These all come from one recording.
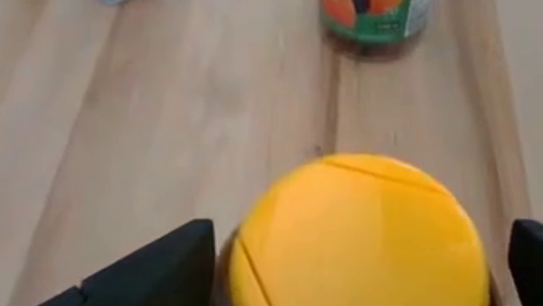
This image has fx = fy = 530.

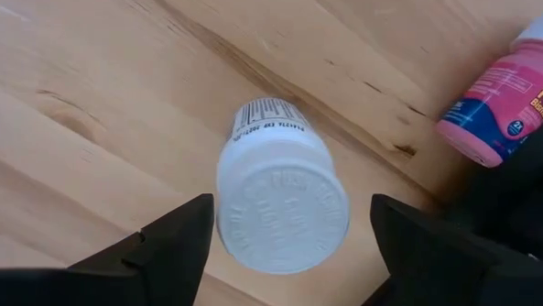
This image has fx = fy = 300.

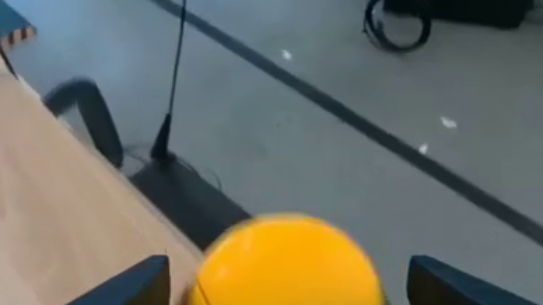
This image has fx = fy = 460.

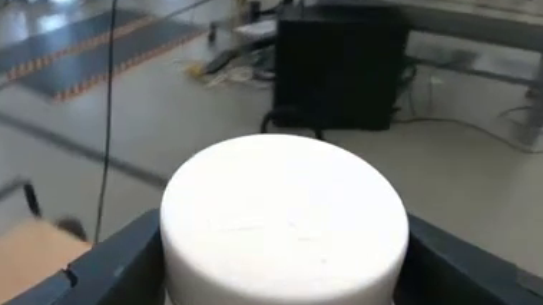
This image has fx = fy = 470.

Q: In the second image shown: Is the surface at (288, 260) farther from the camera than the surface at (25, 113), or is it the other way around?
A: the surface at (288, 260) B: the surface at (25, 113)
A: B
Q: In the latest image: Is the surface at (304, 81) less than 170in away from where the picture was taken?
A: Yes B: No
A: A
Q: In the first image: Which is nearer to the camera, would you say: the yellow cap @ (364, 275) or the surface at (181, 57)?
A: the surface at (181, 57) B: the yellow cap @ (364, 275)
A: B
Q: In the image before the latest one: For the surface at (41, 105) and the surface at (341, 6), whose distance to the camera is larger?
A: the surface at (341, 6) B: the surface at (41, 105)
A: A
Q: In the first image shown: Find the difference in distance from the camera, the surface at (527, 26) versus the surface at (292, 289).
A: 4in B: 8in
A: B
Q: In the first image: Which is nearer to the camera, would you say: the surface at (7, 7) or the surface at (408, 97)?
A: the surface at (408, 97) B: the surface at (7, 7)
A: A
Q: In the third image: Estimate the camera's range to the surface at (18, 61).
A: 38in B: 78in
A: B
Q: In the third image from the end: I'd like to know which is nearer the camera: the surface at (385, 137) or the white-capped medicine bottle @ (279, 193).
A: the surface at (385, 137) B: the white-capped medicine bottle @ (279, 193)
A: B
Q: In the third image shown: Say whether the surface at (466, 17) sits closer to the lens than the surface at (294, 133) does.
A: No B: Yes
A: A
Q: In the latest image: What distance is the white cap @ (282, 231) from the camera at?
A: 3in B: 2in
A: A
